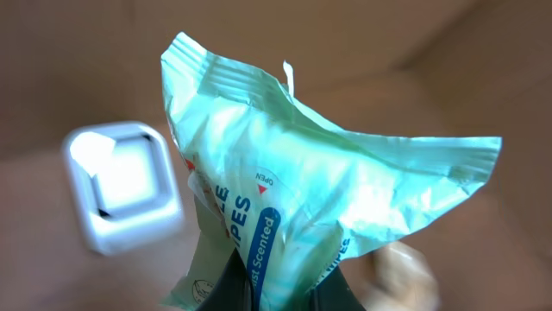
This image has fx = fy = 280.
the spot at pixel (310,86) distance to camera ... 22.2 inches
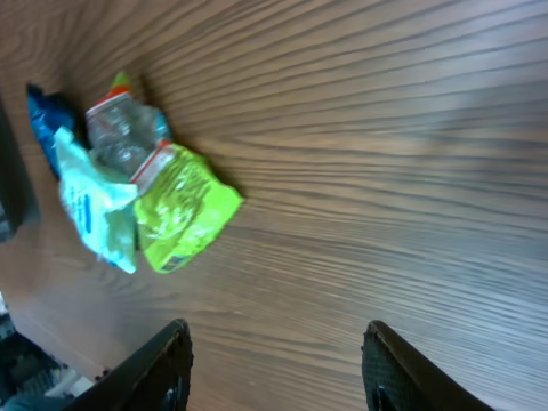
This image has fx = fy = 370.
the spot at pixel (450,222) distance to camera ... 8.1 inches
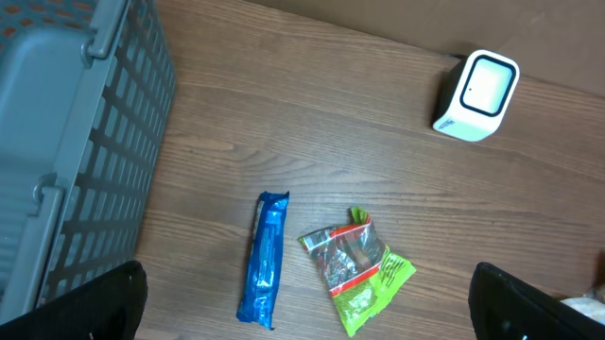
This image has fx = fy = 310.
the spot at pixel (246,243) distance to camera ... 18.2 inches
